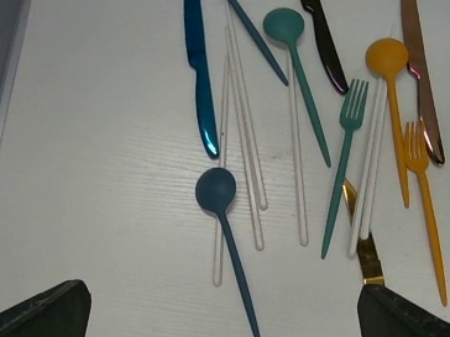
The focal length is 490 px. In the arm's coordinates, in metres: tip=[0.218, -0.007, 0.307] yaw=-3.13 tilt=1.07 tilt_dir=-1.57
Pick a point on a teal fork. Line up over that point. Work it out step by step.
Teal fork: at (351, 115)
Spot straight below the gripper: (230, 316)
Gap right in the image ≈ 0.116 m
Gap up in the image ≈ 0.196 m
Image right, in the arm's axes = (cos(yaw), sin(yaw)) = (cos(-3.13), sin(-3.13)) = (-1.000, -0.012)
Image up, in the arm's axes = (-sin(yaw), cos(yaw)) = (0.012, -1.000)
Move = gap right × image right + gap up × image up = 0.116 × (-1.000, -0.012) + 0.196 × (0.012, -1.000) = (-0.114, -0.197) m
Target = tip + move = (0.218, -0.007) + (-0.114, -0.197) = (0.104, -0.204) m
Distance to move = √((-0.114)² + (-0.197)²) = 0.228 m
Lined up before moving (within 0.02 m)? 0.228 ≥ 0.02, so no
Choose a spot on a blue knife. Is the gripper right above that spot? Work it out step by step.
Blue knife: at (192, 8)
Spot straight below the gripper: (230, 316)
Gap right in the image ≈ -0.042 m
Gap up in the image ≈ 0.311 m
Image right, in the arm's axes = (cos(yaw), sin(yaw)) = (cos(-3.13), sin(-3.13)) = (-1.000, -0.012)
Image up, in the arm's axes = (-sin(yaw), cos(yaw)) = (0.012, -1.000)
Move = gap right × image right + gap up × image up = -0.042 × (-1.000, -0.012) + 0.311 × (0.012, -1.000) = (0.046, -0.310) m
Target = tip + move = (0.218, -0.007) + (0.046, -0.310) = (0.264, -0.317) m
Distance to move = √(0.046² + (-0.310)²) = 0.313 m
Lined up (within 0.02 m)? 0.313 ≥ 0.02, so no
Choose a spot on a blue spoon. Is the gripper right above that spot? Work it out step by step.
Blue spoon: at (216, 183)
Spot straight below the gripper: (230, 316)
Gap right in the image ≈ -0.014 m
Gap up in the image ≈ 0.122 m
Image right, in the arm's axes = (cos(yaw), sin(yaw)) = (cos(-3.13), sin(-3.13)) = (-1.000, -0.012)
Image up, in the arm's axes = (-sin(yaw), cos(yaw)) = (0.012, -1.000)
Move = gap right × image right + gap up × image up = -0.014 × (-1.000, -0.012) + 0.122 × (0.012, -1.000) = (0.015, -0.122) m
Target = tip + move = (0.218, -0.007) + (0.015, -0.122) = (0.233, -0.129) m
Distance to move = √(0.015² + (-0.122)²) = 0.123 m
Lined up (within 0.02 m)? 0.123 ≥ 0.02, so no
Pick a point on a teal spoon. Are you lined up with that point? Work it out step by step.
Teal spoon: at (283, 25)
Spot straight below the gripper: (230, 316)
Gap right in the image ≈ 0.050 m
Gap up in the image ≈ 0.289 m
Image right, in the arm's axes = (cos(yaw), sin(yaw)) = (cos(-3.13), sin(-3.13)) = (-1.000, -0.012)
Image up, in the arm's axes = (-sin(yaw), cos(yaw)) = (0.012, -1.000)
Move = gap right × image right + gap up × image up = 0.050 × (-1.000, -0.012) + 0.289 × (0.012, -1.000) = (-0.047, -0.290) m
Target = tip + move = (0.218, -0.007) + (-0.047, -0.290) = (0.171, -0.297) m
Distance to move = √((-0.047)² + (-0.290)²) = 0.294 m
Lined up (within 0.02 m)? 0.294 ≥ 0.02, so no
